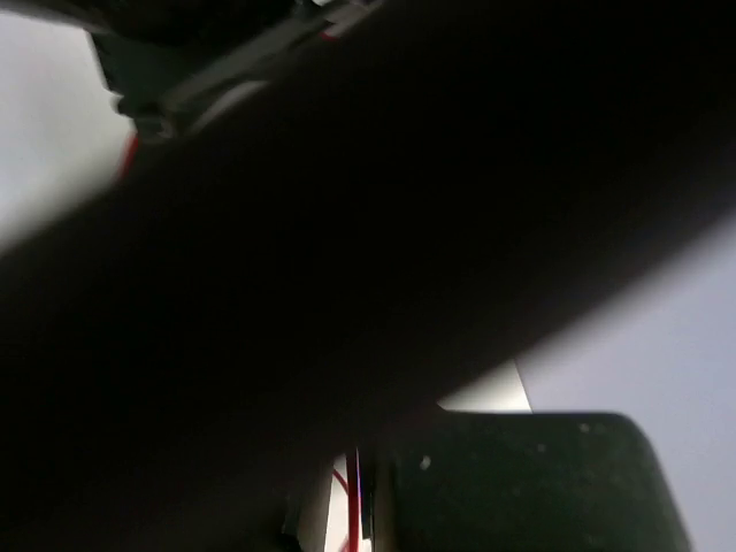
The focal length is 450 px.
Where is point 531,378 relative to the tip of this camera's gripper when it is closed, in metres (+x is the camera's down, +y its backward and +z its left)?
(0.120, -0.491, -0.239)

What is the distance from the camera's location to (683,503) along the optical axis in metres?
0.56

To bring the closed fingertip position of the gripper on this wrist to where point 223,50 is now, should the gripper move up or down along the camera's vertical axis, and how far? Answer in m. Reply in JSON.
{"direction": "up", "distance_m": 0.078}

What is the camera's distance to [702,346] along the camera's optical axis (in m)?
0.48

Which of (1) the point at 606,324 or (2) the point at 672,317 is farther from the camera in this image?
(1) the point at 606,324

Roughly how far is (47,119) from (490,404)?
1.826 feet

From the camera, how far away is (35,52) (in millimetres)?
320

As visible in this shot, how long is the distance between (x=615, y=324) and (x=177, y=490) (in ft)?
1.93

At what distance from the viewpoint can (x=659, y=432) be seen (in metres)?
0.55

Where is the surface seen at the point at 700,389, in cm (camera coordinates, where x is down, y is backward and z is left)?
(11.9, -49.6, -37.1)

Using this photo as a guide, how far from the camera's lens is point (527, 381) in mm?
647

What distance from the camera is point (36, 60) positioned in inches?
12.60

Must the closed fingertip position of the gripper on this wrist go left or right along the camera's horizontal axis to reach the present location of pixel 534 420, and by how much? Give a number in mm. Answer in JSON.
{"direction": "right", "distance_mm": 19}

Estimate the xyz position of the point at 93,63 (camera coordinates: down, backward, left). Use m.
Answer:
(-0.169, -0.344, 0.212)

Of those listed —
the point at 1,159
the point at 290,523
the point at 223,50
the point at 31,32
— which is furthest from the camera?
the point at 31,32

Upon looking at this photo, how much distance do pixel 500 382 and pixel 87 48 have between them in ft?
1.90

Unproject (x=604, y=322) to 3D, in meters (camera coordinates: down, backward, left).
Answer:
(0.048, -0.543, -0.286)

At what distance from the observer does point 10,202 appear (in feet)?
0.98

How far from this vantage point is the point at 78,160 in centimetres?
32.8

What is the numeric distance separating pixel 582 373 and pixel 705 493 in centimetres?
19.1

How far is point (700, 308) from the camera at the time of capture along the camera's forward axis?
46.8 centimetres

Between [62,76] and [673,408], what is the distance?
68.6 centimetres

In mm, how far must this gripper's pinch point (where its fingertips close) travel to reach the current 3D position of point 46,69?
334

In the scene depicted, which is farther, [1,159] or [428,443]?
[1,159]

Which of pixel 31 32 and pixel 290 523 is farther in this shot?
pixel 31 32

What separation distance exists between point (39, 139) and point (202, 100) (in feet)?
0.82

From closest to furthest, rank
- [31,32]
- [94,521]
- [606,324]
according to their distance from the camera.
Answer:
[94,521]
[31,32]
[606,324]
